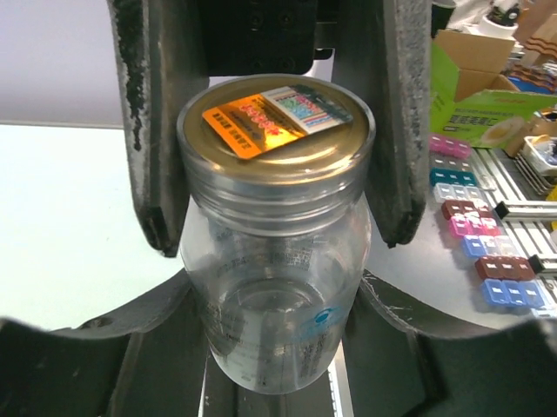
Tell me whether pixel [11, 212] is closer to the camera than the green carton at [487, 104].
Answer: yes
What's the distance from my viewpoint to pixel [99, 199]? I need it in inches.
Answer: ~22.9 inches
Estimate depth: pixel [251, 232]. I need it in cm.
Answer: ~7.2 centimetres
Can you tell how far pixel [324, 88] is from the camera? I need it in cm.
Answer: ~7.9 centimetres
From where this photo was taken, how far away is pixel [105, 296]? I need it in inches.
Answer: ~18.8 inches
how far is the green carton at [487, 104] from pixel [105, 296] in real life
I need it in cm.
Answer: ~77.6 centimetres
